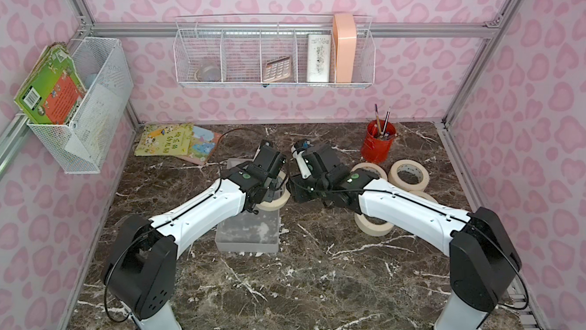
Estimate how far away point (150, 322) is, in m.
0.536
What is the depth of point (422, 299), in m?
0.835
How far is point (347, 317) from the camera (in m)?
0.806
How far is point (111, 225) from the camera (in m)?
0.974
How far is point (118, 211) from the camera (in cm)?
100.2
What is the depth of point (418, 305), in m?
0.825
